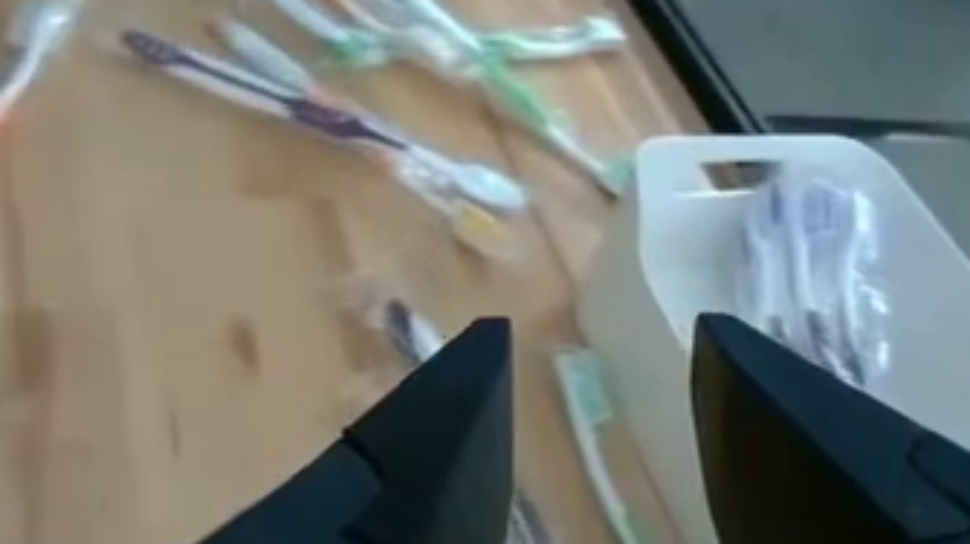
**How far away is the toothbrush at pixel (47, 13) from the hand's fingertips? No need to be exact.**
Approximately 372 millimeters.

